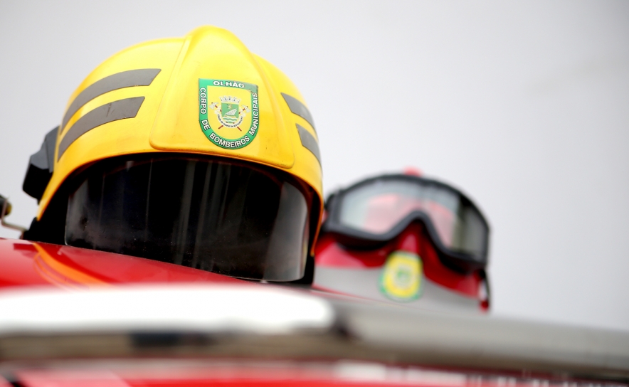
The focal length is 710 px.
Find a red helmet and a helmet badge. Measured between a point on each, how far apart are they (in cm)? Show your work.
Red helmet: pixel (405, 245), depth ~ 95.6 cm
Helmet badge: pixel (228, 112), depth ~ 54.3 cm
Offset in the image plane ~ 23.0 cm
Depth offset = 95.6 - 54.3 = 41.3 cm
Distance = sqrt(offset in the image plane**2 + depth offset**2) = sqrt(23.0**2 + 41.3**2) = 47.3 cm
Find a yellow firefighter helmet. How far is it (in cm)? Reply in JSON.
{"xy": [186, 161], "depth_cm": 52.9}
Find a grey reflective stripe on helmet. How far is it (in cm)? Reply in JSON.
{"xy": [110, 86], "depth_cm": 57.5}
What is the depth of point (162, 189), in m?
0.524
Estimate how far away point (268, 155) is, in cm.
54.7
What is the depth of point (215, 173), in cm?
53.2
